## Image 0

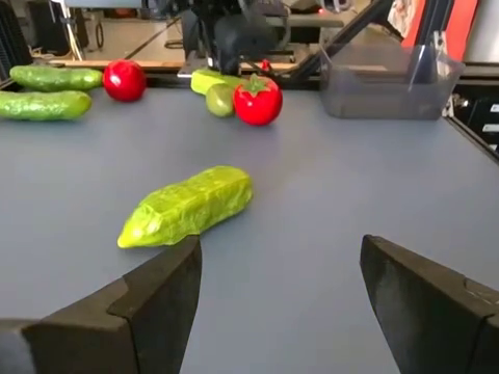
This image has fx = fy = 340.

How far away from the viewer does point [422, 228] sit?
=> The depth is 0.322 m.
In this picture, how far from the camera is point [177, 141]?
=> Somewhere near 0.454 m.
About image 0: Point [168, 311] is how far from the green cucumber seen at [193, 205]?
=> Somewhere around 0.207 m.
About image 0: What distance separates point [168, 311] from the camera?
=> Approximately 0.076 m.
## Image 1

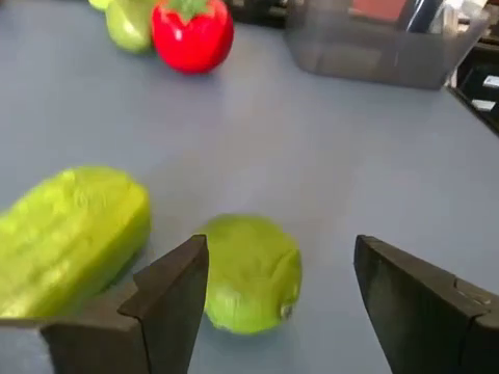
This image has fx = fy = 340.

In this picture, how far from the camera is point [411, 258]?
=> The depth is 0.086 m.
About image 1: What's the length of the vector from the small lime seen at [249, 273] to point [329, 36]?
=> Around 0.281 m, point to point.
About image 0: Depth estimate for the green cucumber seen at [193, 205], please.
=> That's 0.281 m.
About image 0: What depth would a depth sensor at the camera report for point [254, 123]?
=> The camera is 0.476 m from point [254, 123].
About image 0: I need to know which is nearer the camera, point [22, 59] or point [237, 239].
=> Should be point [237, 239].
